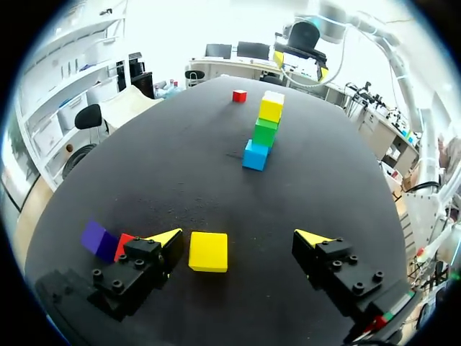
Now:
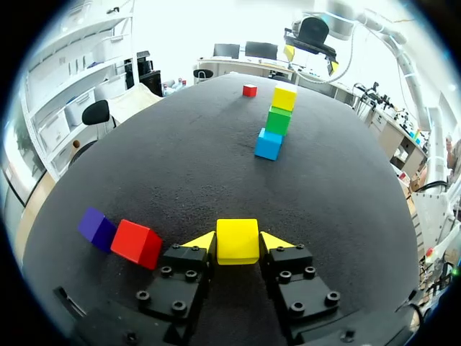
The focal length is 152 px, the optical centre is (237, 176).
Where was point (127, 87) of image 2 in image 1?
[119, 89]
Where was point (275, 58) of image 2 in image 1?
[267, 58]
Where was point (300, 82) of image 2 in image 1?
[291, 84]
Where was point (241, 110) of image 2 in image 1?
[230, 118]
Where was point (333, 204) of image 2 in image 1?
[318, 212]
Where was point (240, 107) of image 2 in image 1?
[229, 114]
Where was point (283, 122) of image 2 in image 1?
[269, 134]
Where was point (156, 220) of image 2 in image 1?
[152, 231]
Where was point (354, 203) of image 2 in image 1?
[339, 210]
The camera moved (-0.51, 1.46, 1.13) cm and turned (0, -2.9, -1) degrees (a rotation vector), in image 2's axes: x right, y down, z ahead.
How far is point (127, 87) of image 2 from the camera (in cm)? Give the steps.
Same point in image 1: (119, 89)
Lens distortion: too large to triangulate
Depth by eye ≈ 111.5 cm
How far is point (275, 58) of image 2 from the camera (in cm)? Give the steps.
Same point in image 1: (267, 58)
Lens distortion: too large to triangulate
Depth by eye ≈ 221.7 cm
